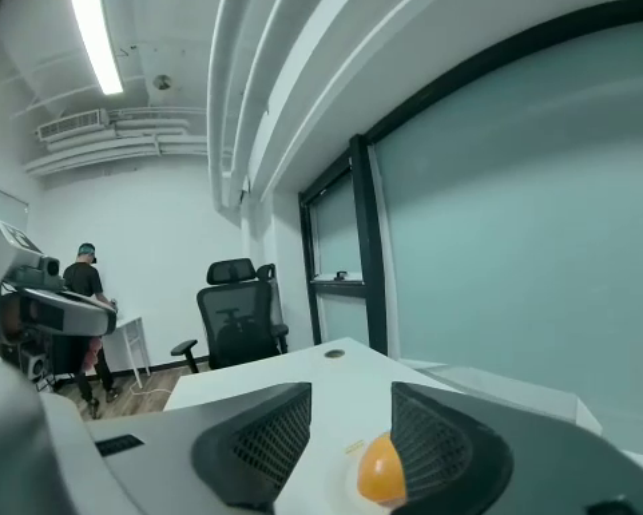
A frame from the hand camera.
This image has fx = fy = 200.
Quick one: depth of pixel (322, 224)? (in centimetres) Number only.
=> 180.7
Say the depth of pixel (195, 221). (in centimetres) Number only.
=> 258.6
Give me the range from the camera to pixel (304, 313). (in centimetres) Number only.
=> 194.4
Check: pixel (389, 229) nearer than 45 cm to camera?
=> No
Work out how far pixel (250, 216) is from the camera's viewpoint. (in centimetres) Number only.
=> 247.8
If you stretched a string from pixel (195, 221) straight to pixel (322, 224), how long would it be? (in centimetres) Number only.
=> 189.3
